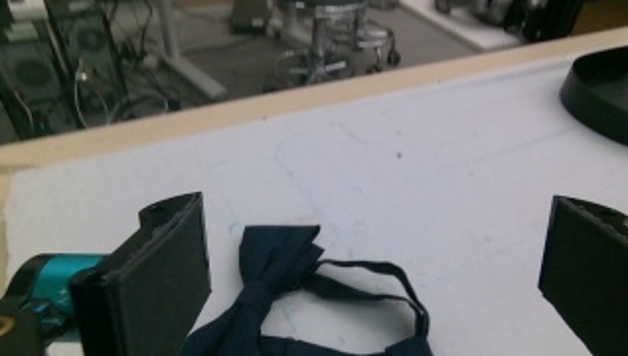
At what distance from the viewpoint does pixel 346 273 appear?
25.6 centimetres

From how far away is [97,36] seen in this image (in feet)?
4.641

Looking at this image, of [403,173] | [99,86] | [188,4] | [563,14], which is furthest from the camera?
[188,4]

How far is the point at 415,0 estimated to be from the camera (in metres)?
2.662

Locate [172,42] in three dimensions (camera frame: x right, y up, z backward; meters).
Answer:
(-0.551, 0.529, -1.724)

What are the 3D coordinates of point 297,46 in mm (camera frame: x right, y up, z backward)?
(-77, 625, -2077)

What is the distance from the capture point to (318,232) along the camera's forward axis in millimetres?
260

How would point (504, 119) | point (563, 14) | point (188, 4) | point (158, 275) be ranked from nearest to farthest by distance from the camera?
point (158, 275) → point (504, 119) → point (563, 14) → point (188, 4)

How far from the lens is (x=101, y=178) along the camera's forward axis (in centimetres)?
31.5

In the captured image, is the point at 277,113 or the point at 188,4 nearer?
the point at 277,113

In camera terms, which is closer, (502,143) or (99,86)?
(502,143)

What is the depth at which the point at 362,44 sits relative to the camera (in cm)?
188.2

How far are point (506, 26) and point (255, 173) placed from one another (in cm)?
242.0

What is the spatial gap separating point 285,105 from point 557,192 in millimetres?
263

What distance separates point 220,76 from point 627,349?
1858 millimetres

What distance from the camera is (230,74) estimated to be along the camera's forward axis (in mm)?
1843

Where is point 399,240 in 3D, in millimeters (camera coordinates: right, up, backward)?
(57, -41, -279)

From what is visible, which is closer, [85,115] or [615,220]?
[615,220]

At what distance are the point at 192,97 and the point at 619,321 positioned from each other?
1.699m

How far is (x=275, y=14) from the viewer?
226.6 cm

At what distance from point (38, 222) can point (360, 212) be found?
0.689 ft

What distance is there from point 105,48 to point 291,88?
2.117 feet

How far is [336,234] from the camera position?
0.281 m
